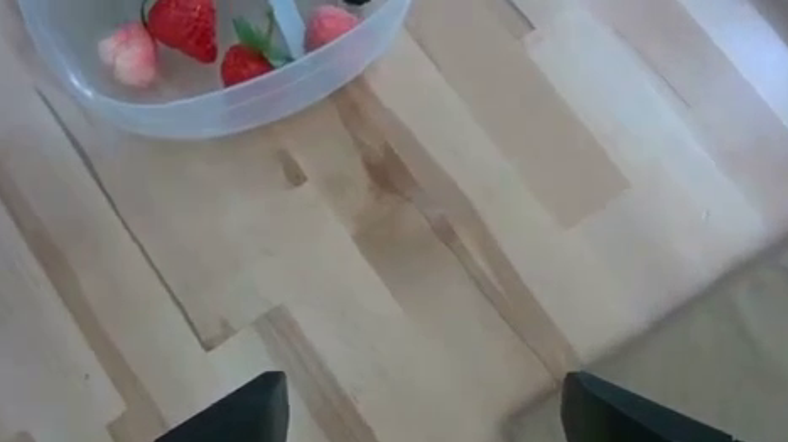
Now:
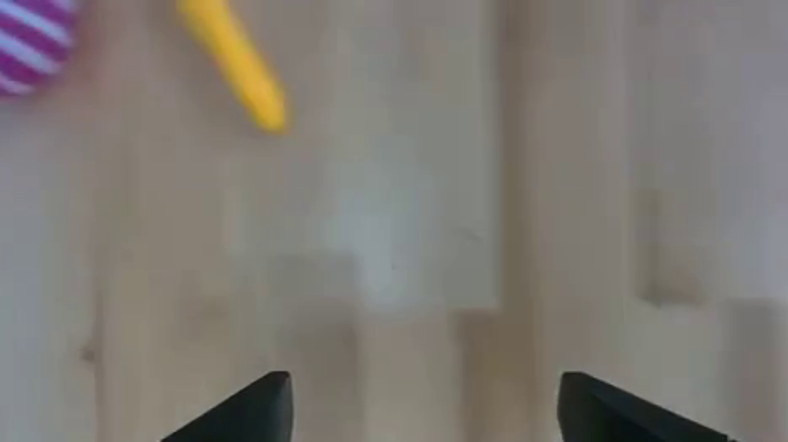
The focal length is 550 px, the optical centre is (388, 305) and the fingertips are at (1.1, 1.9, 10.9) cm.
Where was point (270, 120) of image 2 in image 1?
out of view
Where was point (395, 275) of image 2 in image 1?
[57, 429]
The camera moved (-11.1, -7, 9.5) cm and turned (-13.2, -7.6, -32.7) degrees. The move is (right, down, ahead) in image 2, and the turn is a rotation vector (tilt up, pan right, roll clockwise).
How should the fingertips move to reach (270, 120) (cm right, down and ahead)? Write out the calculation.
In image 1: out of view, so can't triangulate
Estimated depth ≈ 17.1 cm
Right of the camera = (x - centre x) * depth / focal length = (270 - 388) * 17.1 / 550 = -3.7 cm
Down from the camera = (y - centre y) * depth / focal length = (120 - 305) * 17.1 / 550 = -5.8 cm
From the fingertips = (right, down, depth) - fingertips = (-3.7, -5.8, 17.1) - (1.1, 1.9, 10.9) = (-4.8, -7.7, 6.2) cm
Between the fingers? no
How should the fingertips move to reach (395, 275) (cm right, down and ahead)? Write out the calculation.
In image 1: (57, 429)
Lens distortion: small
Corrected for the turn = (57, 429) rotated by (13.2, 7.6, 32.7) degrees = (164, 136)
Disparity in x = 164 - 395 = -231 px
Pixels from centre = 164 - 388 = -224 px
Depth = (focal length * move right - pixels from centre * move ahead) / disparity = (550 * (-11.1) - (-224) * 9.5) / (-231) = (-6105 - (-2128)) / (-231) = -3977 / (-231) = 17.2 cm
Right of the camera = (x - centre x) * depth / focal length = (395 - 388) * 17.2 / 550 = 0.2 cm
Down from the camera = (y - centre y) * depth / focal length = (275 - 305) * 17.2 / 550 = -0.9 cm
From the fingertips = (right, down, depth) - fingertips = (0.2, -0.9, 17.2) - (1.1, 1.9, 10.9) = (-0.9, -2.8, 6.3) cm
Between the fingers? no
